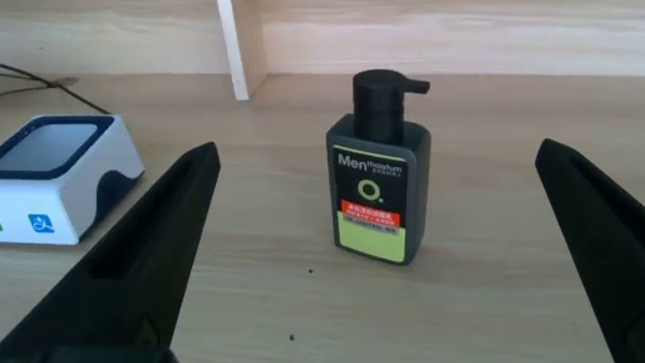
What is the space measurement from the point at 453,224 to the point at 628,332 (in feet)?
0.78

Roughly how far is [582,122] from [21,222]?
1.736ft

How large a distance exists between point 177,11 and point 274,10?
0.13 m

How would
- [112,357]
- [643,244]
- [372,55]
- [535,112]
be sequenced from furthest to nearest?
[372,55] → [535,112] → [643,244] → [112,357]

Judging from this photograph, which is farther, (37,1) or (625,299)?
(37,1)

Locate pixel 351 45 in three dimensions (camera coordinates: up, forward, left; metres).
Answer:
(0.191, 0.568, -0.042)

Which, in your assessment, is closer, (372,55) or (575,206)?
(575,206)

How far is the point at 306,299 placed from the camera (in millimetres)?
278

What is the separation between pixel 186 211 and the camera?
99 mm

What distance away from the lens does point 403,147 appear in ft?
0.75

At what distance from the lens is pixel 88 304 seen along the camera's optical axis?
7.2cm

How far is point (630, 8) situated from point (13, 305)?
67.1 cm

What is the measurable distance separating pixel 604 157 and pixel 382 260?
0.26m

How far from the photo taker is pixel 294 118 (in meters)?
0.47

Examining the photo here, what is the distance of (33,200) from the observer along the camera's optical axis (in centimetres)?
32.0

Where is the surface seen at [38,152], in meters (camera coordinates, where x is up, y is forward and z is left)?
(0.025, 0.361, 0.240)

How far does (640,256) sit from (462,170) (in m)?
0.30

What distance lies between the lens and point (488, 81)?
50.5 cm

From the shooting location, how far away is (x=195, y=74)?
607mm

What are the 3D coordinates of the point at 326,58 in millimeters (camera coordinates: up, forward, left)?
(177, 585, -8)

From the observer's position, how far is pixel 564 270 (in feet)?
0.89

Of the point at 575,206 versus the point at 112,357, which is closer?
the point at 112,357

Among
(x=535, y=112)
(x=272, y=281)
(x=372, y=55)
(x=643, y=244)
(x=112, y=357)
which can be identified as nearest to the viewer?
(x=112, y=357)
